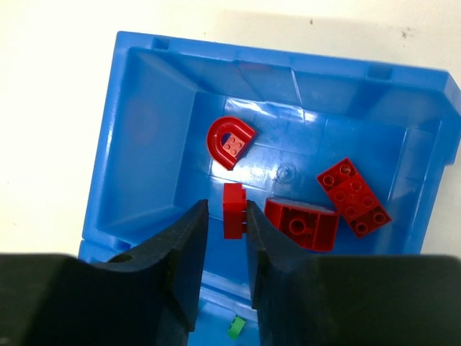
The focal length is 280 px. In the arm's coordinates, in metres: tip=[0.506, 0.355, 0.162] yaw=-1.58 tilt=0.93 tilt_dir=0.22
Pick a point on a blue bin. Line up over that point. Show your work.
Blue bin: at (319, 111)
Where the gripper would land: (225, 207)
Offset right in the image ≈ 0.045 m
Offset up in the image ≈ 0.076 m
Image right, in the arm's axes = (cos(yaw), sin(yaw)) = (cos(-1.58), sin(-1.58)) = (-0.009, -1.000)
Image up, in the arm's axes = (-sin(yaw), cos(yaw)) = (1.000, -0.009)
Move = offset right · image right + offset up · image up = 0.045 · (-0.009, -1.000) + 0.076 · (1.000, -0.009) = (0.076, -0.046) m
Goal = tip + move = (0.506, 0.355) + (0.076, -0.046) = (0.582, 0.309) m
Length of the move = √(0.076² + (-0.046)²) = 0.089 m
Lined up before moving (within 0.02 m)? 0.089 ≥ 0.02, so no
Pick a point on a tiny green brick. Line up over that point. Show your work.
Tiny green brick: at (238, 324)
Where the gripper would land: (225, 207)
Offset right in the image ≈ -0.033 m, after correcting for the viewing angle (in raw pixels, the point is right of the landing spot)
Offset up in the image ≈ -0.131 m
Image right, in the arm's axes = (cos(yaw), sin(yaw)) = (cos(-1.58), sin(-1.58)) = (-0.009, -1.000)
Image up, in the arm's axes = (-sin(yaw), cos(yaw)) = (1.000, -0.009)
Move = offset right · image right + offset up · image up = -0.033 · (-0.009, -1.000) + (-0.131) · (1.000, -0.009) = (-0.131, 0.034) m
Goal = tip + move = (0.506, 0.355) + (-0.131, 0.034) = (0.375, 0.389) m
Length of the move = √((-0.131)² + 0.034²) = 0.135 m
Lined up before moving (within 0.02 m)? 0.135 ≥ 0.02, so no
